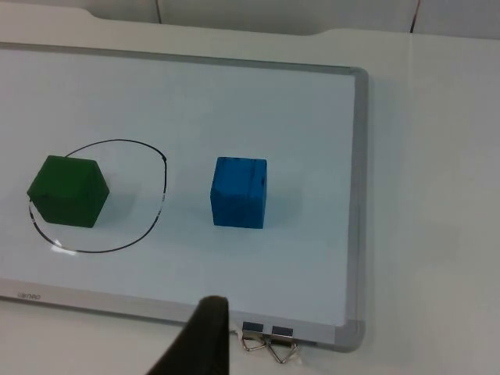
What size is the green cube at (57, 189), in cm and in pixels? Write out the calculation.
Physical size ≈ 7.2 cm
Edges: (30, 186), (106, 196)
Size in pixels = sqrt((106 - 30)^2 + (196 - 186)^2) = 77 px
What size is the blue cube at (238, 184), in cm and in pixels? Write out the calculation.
Physical size ≈ 6.7 cm
Edges: (236, 227), (240, 158)
Size in pixels = sqrt((240 - 236)^2 + (227 - 158)^2) = 69 px
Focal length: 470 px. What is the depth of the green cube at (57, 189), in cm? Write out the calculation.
Distance = focal length * physical size / size in pixels = 470 * 7.2 / 77 = 43.9 cm
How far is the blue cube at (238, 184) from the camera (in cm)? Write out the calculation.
Distance = focal length * physical size / size in pixels = 470 * 6.7 / 69 = 45.6 cm
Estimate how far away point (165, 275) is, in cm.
43.7
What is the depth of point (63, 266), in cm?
44.6
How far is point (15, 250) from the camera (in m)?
0.460
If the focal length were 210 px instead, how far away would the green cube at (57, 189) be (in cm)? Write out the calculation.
Distance = focal length * physical size / size in pixels = 210 * 7.2 / 77 = 19.6 cm
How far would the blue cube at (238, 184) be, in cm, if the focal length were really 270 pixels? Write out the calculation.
Distance = focal length * physical size / size in pixels = 270 * 6.7 / 69 = 26.2 cm
